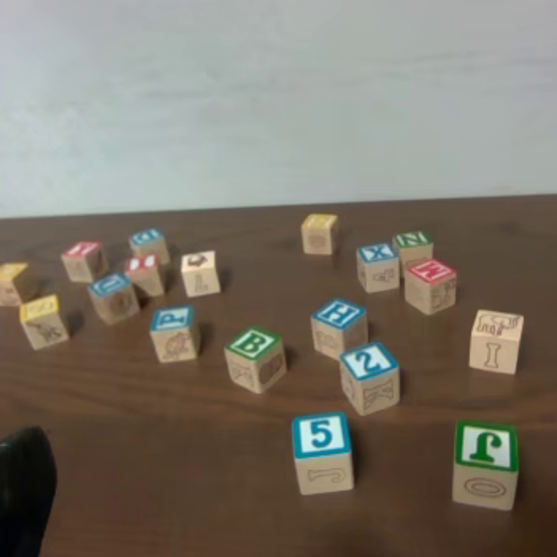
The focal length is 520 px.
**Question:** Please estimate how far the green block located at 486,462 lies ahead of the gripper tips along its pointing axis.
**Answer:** about 120 mm

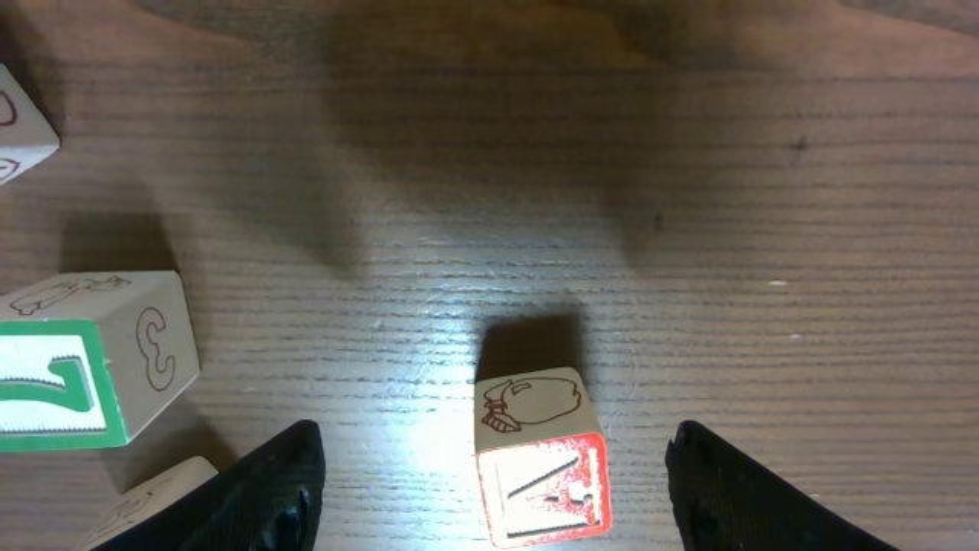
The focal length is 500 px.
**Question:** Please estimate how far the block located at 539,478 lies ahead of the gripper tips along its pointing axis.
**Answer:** about 7 mm

